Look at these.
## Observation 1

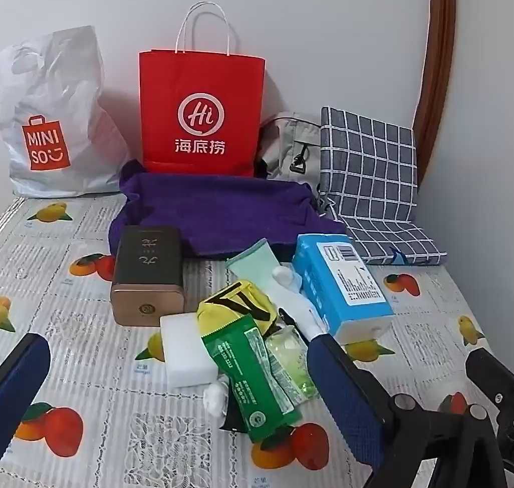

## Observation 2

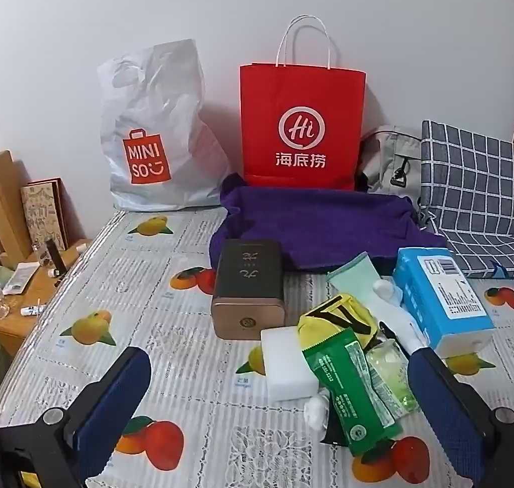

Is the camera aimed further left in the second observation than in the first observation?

Yes

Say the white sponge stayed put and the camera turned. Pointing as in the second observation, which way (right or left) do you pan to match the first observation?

Right

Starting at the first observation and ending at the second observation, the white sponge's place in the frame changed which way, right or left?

Right

